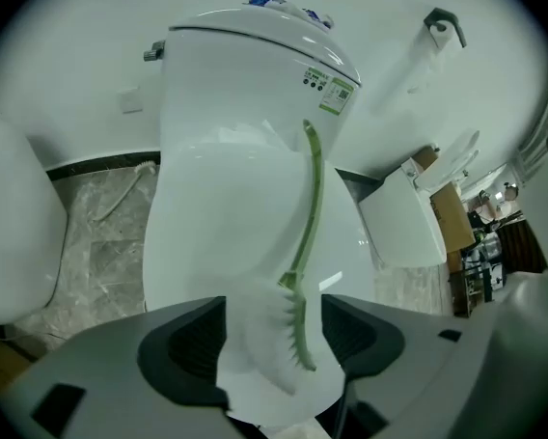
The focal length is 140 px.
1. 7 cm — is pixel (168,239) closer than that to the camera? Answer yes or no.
no
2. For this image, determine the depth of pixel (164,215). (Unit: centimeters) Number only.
17.9
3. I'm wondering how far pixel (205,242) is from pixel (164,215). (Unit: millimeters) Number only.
74
